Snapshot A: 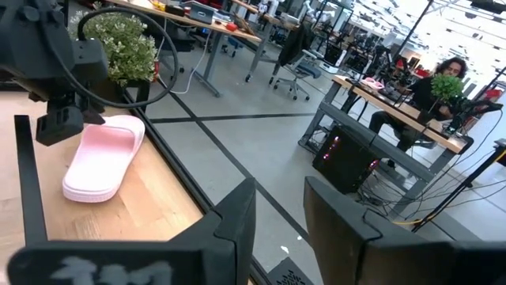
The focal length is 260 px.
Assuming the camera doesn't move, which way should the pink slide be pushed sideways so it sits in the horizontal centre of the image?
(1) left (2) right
(2) right
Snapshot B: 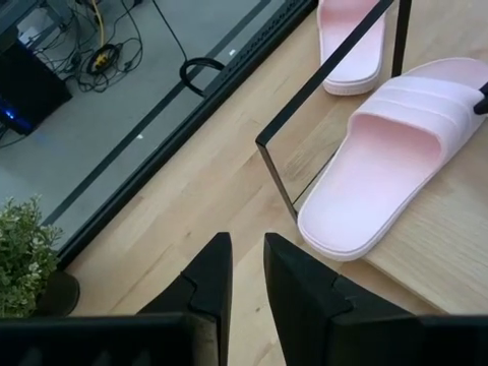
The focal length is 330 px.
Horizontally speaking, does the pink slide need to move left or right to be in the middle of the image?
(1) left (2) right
(1) left
